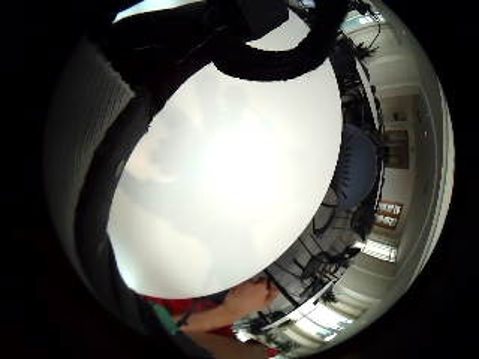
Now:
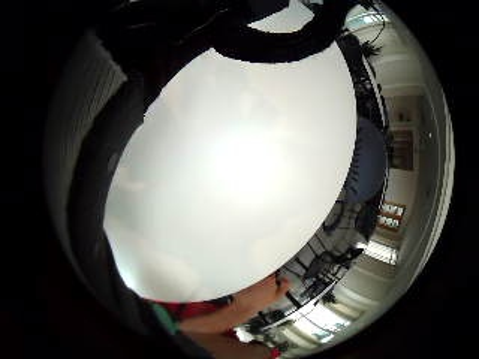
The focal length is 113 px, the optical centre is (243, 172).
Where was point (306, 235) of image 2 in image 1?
[289, 238]
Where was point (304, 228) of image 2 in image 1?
[287, 232]
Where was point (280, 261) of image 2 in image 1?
[269, 259]
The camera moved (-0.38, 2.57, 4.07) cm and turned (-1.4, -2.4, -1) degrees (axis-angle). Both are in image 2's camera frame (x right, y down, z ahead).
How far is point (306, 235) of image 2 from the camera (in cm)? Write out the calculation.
Same point in image 1: (289, 238)
Lens distortion: too large to triangulate
Depth by eye ~ 15.1 cm
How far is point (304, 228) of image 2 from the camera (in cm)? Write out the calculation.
Same point in image 1: (287, 232)
Lens distortion: too large to triangulate
Depth by eye ~ 14.7 cm
